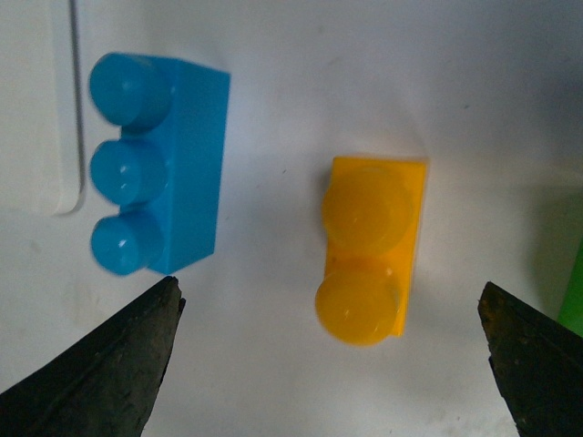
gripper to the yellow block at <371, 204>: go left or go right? right
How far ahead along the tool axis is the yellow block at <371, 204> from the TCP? 1.6 centimeters
